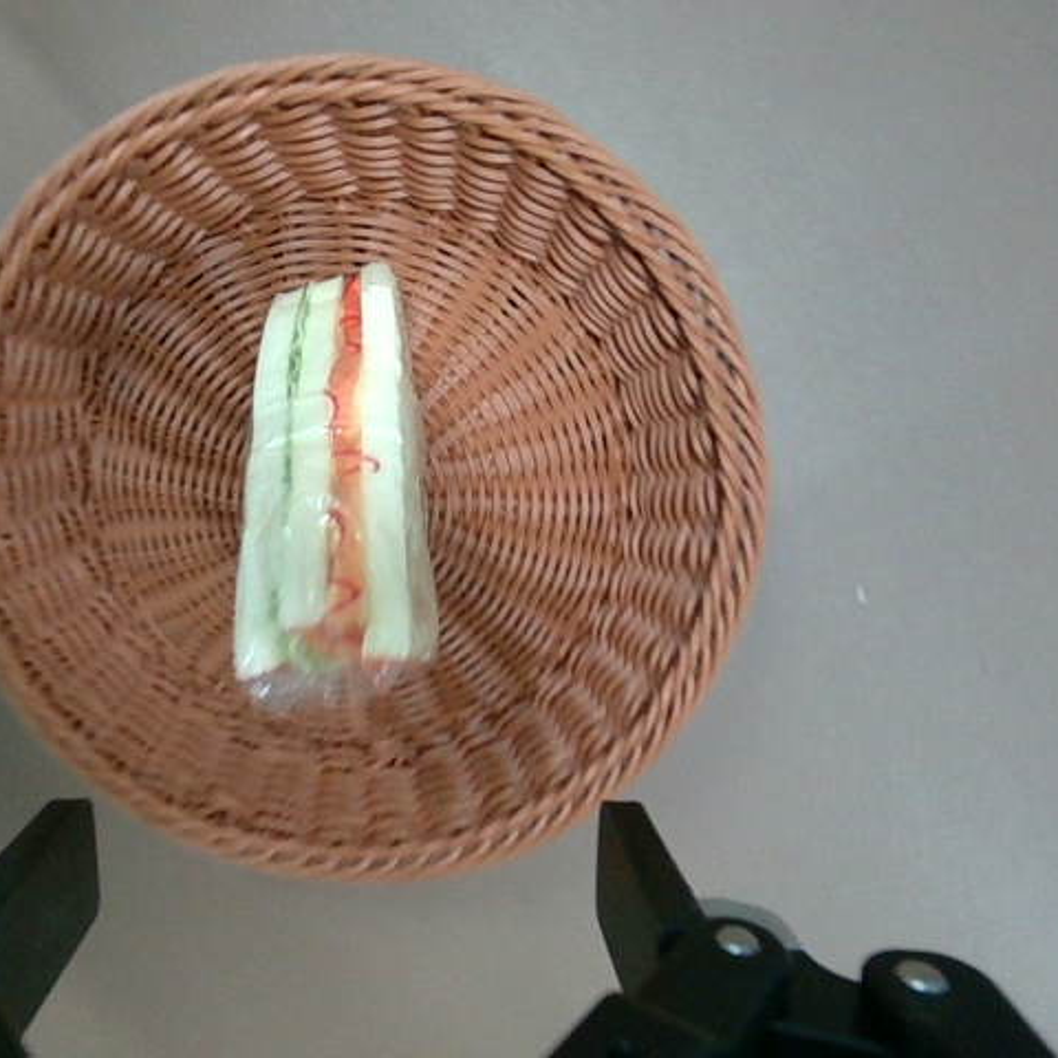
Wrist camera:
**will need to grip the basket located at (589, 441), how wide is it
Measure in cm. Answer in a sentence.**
The breadth of the basket located at (589, 441) is about 28.8 cm.

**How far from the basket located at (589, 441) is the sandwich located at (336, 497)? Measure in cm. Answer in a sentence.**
As the crow flies, the sandwich located at (336, 497) to the basket located at (589, 441) is 11.9 cm.

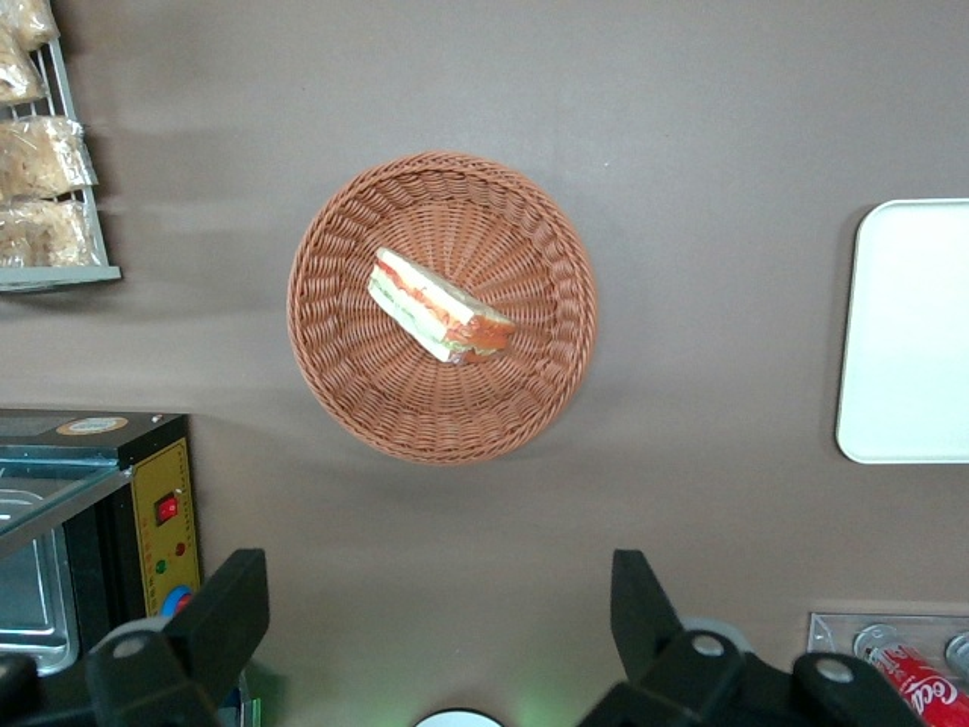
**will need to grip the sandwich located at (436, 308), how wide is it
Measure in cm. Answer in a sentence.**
The breadth of the sandwich located at (436, 308) is about 5.8 cm.

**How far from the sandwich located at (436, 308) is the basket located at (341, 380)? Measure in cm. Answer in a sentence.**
As the crow flies, the basket located at (341, 380) to the sandwich located at (436, 308) is 15.7 cm.

